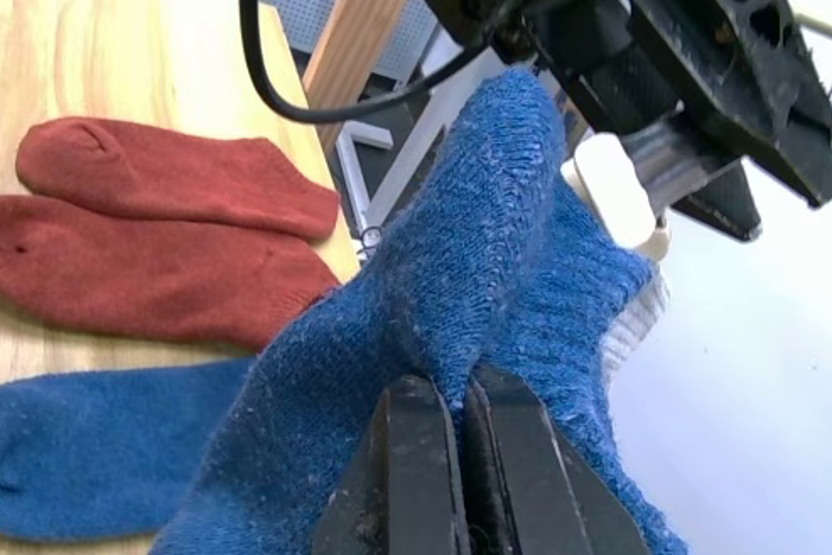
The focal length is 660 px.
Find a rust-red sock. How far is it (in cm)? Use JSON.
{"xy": [107, 166], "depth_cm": 38.4}
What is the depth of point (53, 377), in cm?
29.9
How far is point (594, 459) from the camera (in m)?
0.103
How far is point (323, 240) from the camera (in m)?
0.437
